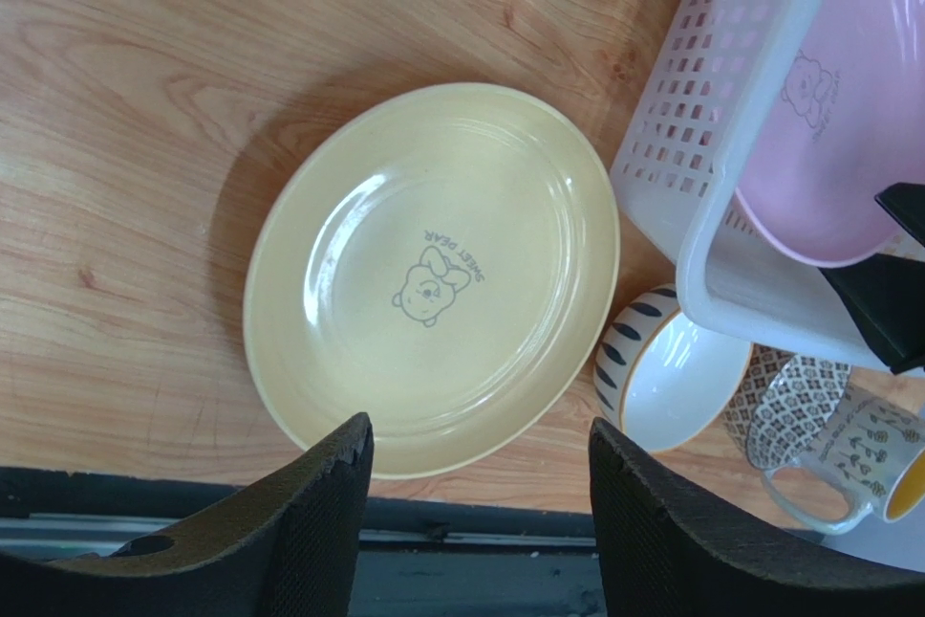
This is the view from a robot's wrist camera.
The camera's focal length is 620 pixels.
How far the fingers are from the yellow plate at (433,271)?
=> About 17.5 cm.
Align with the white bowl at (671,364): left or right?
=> Right.
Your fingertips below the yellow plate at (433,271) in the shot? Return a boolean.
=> True.
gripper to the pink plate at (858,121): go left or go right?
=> Right.
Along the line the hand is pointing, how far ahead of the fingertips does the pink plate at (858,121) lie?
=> About 28.8 cm.
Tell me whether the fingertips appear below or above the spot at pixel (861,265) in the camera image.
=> Below.
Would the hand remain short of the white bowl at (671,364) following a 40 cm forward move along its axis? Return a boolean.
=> False
